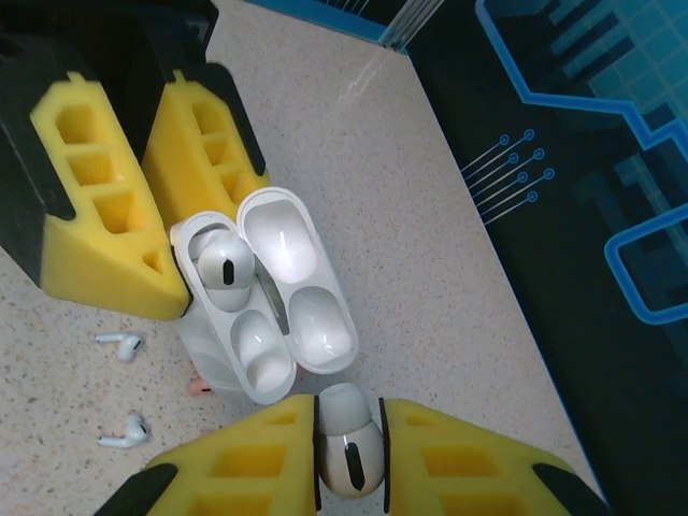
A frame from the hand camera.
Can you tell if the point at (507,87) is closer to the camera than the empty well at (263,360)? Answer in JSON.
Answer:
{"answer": false}
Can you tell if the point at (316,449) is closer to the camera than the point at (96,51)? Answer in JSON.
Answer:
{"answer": true}
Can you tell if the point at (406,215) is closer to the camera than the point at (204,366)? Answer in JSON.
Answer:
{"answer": false}
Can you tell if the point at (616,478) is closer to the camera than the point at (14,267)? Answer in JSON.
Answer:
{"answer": false}
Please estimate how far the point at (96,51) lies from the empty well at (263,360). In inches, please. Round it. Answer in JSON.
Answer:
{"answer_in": 4}
